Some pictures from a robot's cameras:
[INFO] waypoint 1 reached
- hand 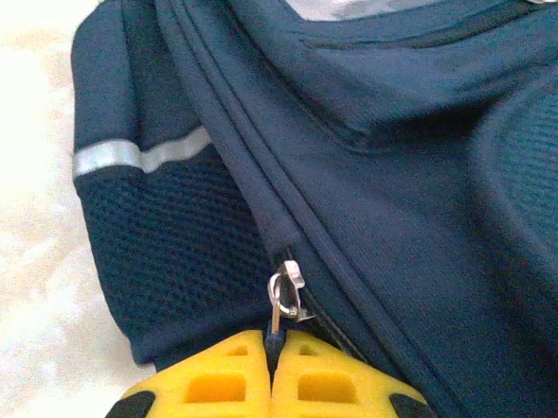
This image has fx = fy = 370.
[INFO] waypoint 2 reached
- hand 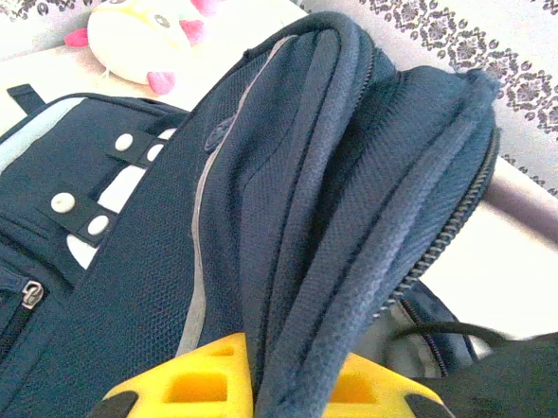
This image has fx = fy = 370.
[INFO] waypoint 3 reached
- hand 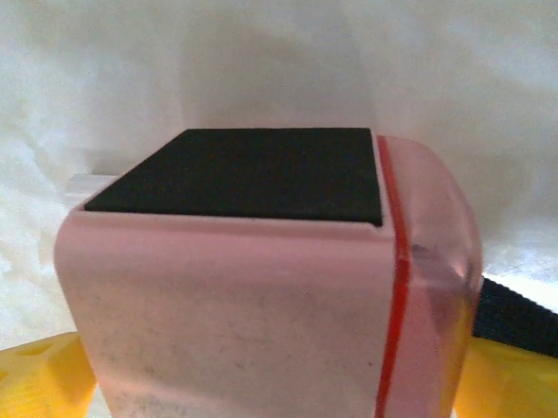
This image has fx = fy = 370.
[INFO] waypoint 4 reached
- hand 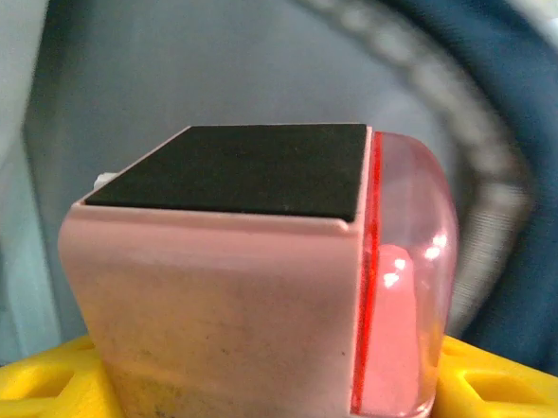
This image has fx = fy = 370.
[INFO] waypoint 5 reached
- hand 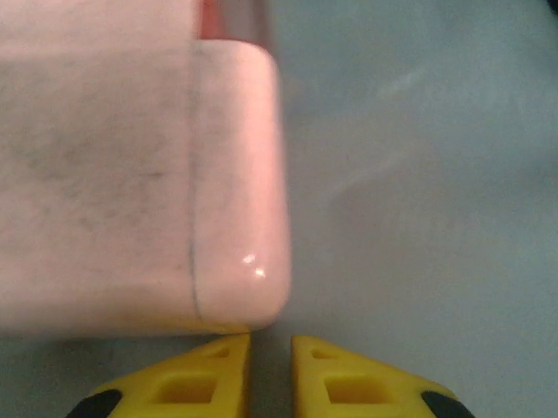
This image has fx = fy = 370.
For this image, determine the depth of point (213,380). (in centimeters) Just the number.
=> 6.9
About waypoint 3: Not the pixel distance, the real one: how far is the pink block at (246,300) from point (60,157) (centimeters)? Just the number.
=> 9.0
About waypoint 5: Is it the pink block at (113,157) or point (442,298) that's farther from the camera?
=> point (442,298)
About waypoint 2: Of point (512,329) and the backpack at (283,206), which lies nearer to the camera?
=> backpack at (283,206)
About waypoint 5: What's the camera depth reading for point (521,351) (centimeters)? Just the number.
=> 9.8
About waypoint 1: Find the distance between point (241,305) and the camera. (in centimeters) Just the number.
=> 12.8
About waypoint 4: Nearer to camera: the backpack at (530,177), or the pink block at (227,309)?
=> pink block
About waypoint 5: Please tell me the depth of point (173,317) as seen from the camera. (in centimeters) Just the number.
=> 7.1
